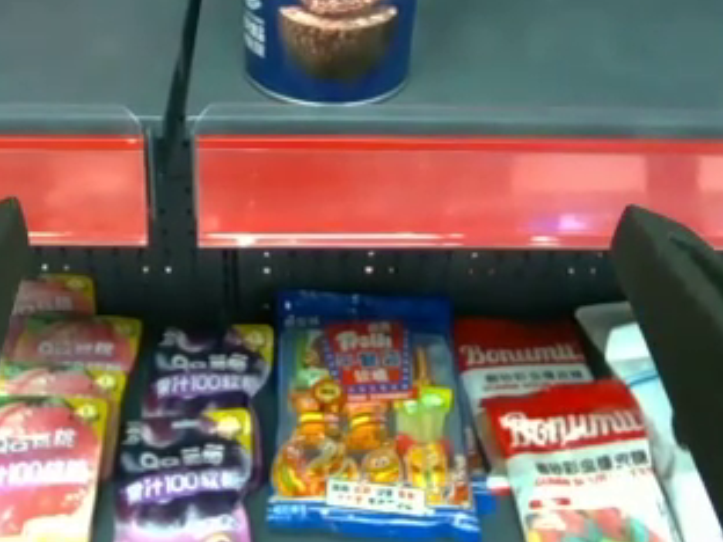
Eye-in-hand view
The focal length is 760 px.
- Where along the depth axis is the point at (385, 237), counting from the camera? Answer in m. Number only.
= 0.268
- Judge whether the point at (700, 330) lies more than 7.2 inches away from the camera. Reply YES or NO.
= NO
